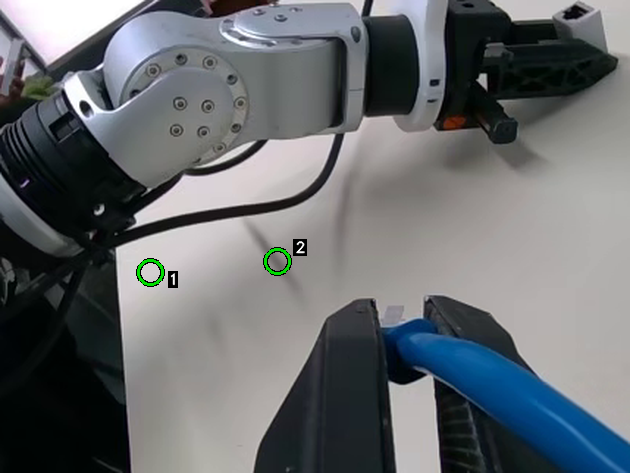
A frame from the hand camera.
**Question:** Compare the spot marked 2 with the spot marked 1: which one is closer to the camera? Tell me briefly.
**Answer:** The spot marked 2 is closest.

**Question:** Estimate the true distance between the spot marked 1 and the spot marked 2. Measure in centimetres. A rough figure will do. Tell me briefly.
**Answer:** Approximately 11 cm.

